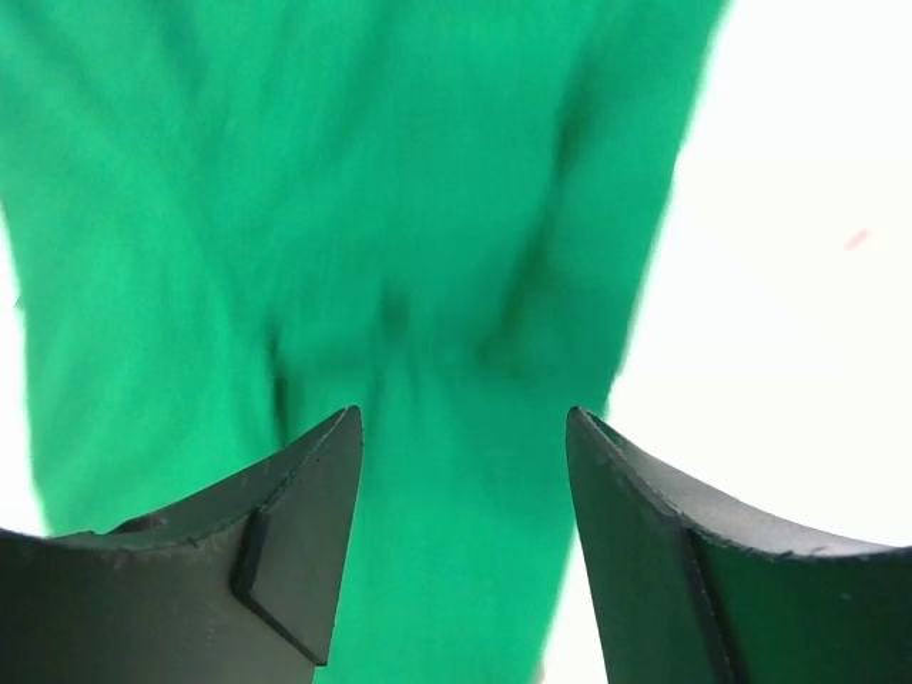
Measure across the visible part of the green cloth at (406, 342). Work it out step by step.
Physical size ≈ 22.5 cm
Opposite edges: (26, 342), (624, 342)
Size in pixels = 624 - 26 = 598 px
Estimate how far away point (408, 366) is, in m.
0.20
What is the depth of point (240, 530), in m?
0.07
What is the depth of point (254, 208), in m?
0.18
